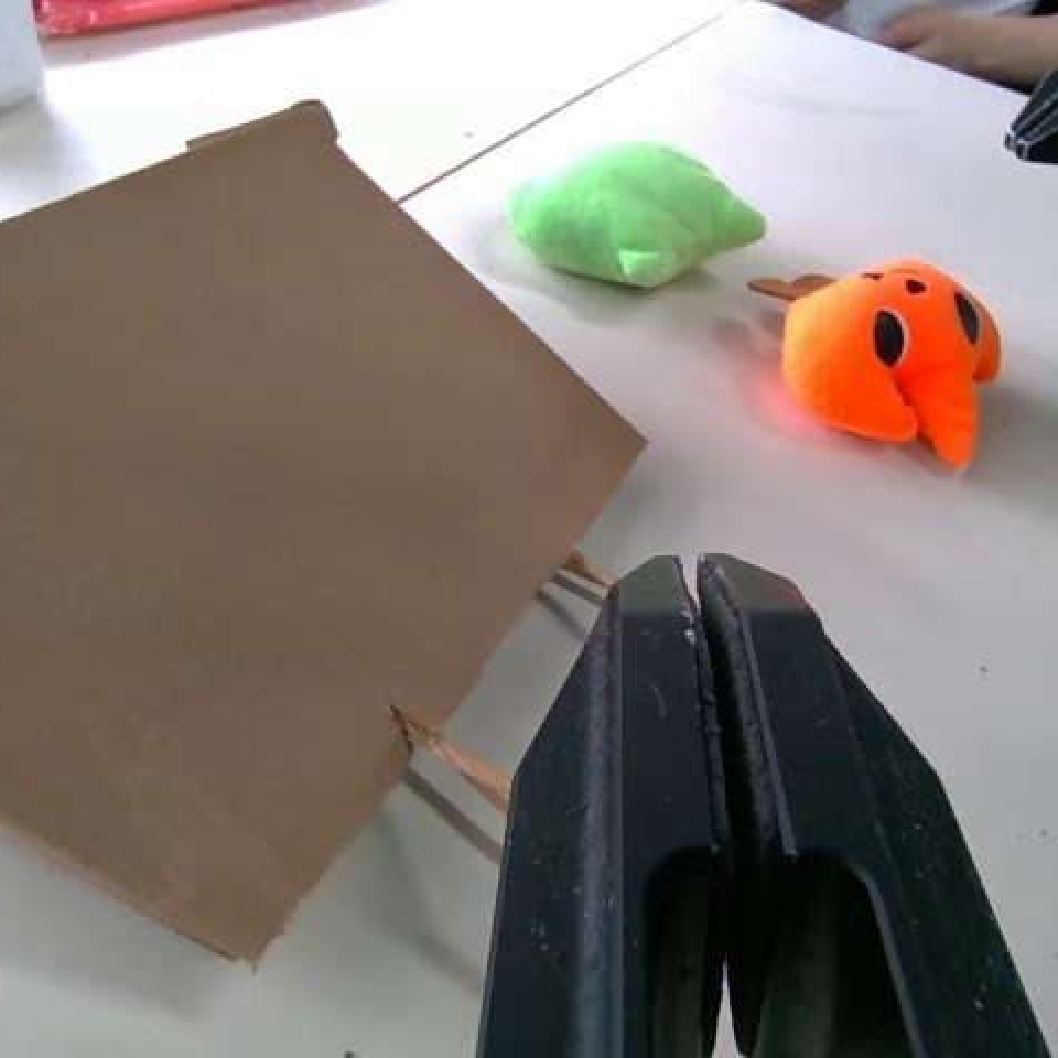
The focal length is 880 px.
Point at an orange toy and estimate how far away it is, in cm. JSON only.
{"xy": [889, 347], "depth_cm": 32.5}
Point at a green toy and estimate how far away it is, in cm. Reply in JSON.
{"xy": [633, 214], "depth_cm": 35.3}
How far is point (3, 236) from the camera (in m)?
0.187
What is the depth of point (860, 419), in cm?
32.9
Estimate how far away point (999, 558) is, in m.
0.310
